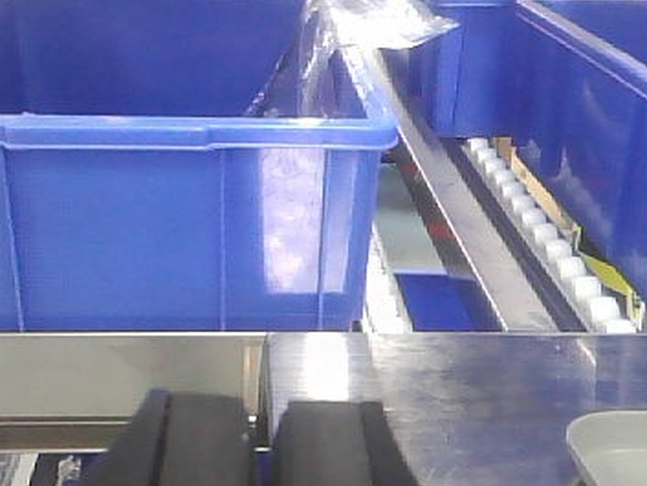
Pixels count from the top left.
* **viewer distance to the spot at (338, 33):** 79 centimetres
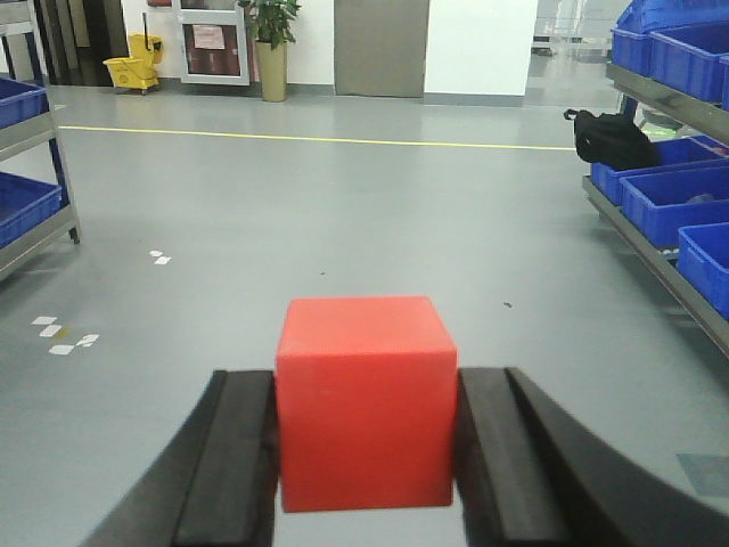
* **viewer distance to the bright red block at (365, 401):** 11 centimetres
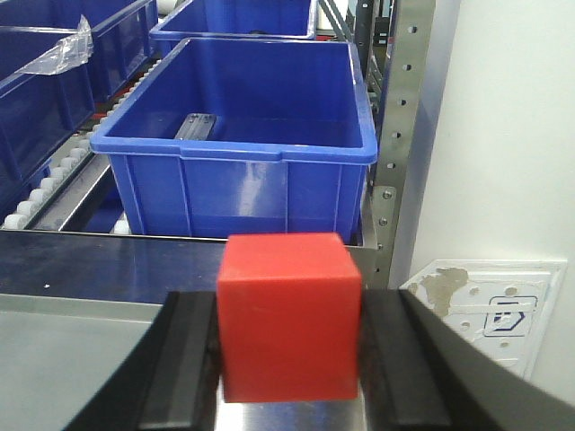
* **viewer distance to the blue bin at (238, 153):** 52 centimetres
